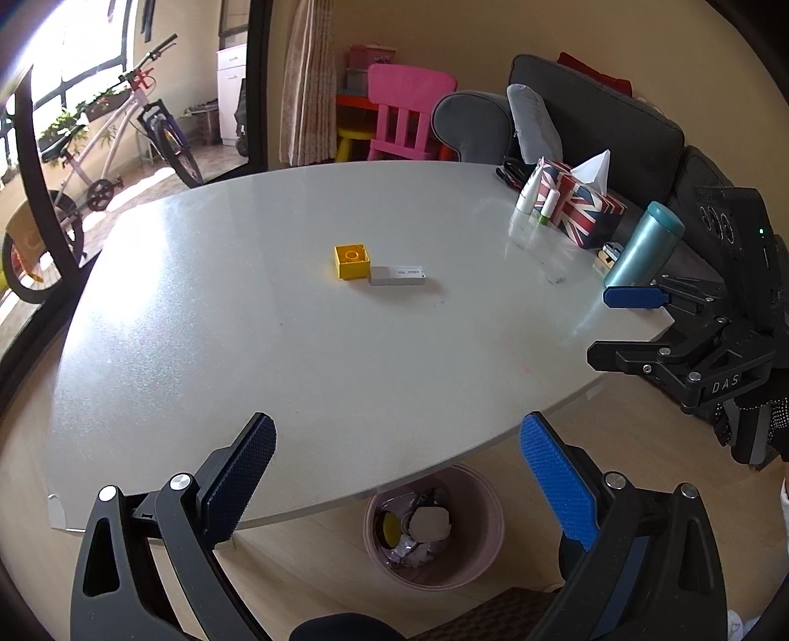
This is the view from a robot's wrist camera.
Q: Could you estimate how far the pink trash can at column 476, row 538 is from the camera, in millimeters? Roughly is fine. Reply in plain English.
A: It's 429 mm away.
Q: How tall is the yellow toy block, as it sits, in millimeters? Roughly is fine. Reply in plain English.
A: It stands 23 mm high.
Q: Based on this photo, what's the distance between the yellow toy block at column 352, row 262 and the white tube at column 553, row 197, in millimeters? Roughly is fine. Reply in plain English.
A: Roughly 371 mm.
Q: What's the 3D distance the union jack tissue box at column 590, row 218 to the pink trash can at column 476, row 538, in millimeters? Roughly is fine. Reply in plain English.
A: Just about 580 mm.
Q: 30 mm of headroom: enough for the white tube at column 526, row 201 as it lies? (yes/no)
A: No.
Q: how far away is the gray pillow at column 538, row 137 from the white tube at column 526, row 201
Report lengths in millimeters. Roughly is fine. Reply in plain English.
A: roughly 311 mm
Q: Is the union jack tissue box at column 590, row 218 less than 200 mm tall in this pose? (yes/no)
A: Yes.
